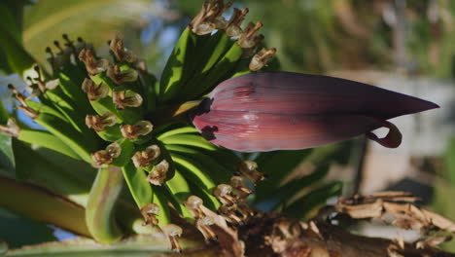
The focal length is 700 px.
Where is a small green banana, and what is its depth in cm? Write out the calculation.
Location: (58, 128)
Opposite edges: (17, 95), (92, 151)
Span in pixels = sqrt((92 - 17)**2 + (151 - 95)**2) = 94 px
Real span ~ 8.5 cm
Distance from the camera = focal length * real span / span in pixels = 700 * 8.5 / 94 = 63.3 cm
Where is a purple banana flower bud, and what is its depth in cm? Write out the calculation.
Location: (299, 111)
Opposite edges: (191, 115), (437, 107)
Span in pixels = sqrt((437 - 191)**2 + (115 - 107)**2) = 246 px
Real span ~ 20.1 cm
Distance from the camera = focal length * real span / span in pixels = 700 * 20.1 / 246 = 57.2 cm
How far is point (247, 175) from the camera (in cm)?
65.1
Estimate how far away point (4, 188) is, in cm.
71.1
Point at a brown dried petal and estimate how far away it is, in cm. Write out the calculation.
Location: (136, 129)
Opposite edges: (122, 132), (153, 126)
Span in pixels = sqrt((153 - 122)**2 + (132 - 126)**2) = 32 px
Real span ~ 2.8 cm
Distance from the camera = focal length * real span / span in pixels = 700 * 2.8 / 32 = 61.2 cm
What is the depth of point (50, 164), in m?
0.73
